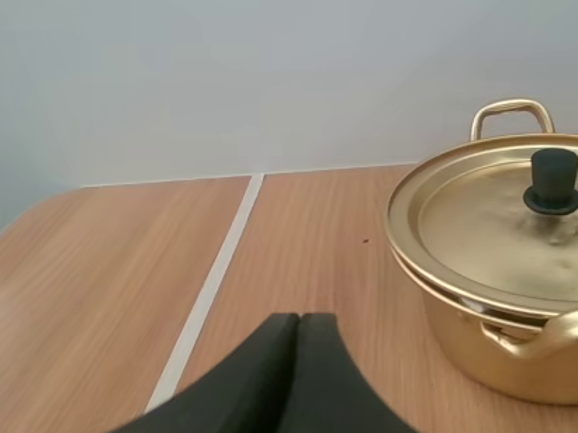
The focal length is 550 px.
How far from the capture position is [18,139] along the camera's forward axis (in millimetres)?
549

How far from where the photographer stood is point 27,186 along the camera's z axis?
0.578m

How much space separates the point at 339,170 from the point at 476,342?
28.0 cm

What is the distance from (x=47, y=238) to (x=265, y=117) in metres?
0.209

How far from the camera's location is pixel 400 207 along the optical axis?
0.293m

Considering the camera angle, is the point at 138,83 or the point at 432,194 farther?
the point at 138,83

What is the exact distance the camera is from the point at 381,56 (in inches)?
17.31

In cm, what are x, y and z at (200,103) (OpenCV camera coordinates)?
(-7.7, -10.0, 49.3)

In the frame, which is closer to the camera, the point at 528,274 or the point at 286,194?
the point at 528,274

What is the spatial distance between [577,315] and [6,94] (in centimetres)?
51.5

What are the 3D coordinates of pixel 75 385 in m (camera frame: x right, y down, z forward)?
(-0.118, 0.095, 0.326)

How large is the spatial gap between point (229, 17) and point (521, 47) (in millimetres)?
236

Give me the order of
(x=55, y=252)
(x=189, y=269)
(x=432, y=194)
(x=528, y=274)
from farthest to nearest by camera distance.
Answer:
(x=55, y=252) → (x=189, y=269) → (x=432, y=194) → (x=528, y=274)

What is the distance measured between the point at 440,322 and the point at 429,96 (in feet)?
0.807

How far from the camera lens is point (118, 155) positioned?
540mm

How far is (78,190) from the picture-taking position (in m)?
0.560

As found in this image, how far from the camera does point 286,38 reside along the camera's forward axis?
17.59 inches

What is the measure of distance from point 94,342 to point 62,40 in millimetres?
270

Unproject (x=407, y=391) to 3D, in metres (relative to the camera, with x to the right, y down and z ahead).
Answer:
(0.060, 0.089, 0.275)

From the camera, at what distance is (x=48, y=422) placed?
30.6 cm

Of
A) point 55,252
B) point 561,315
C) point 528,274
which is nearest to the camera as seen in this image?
point 561,315

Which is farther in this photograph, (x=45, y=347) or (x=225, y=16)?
(x=225, y=16)

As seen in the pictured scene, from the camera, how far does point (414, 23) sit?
16.55 inches
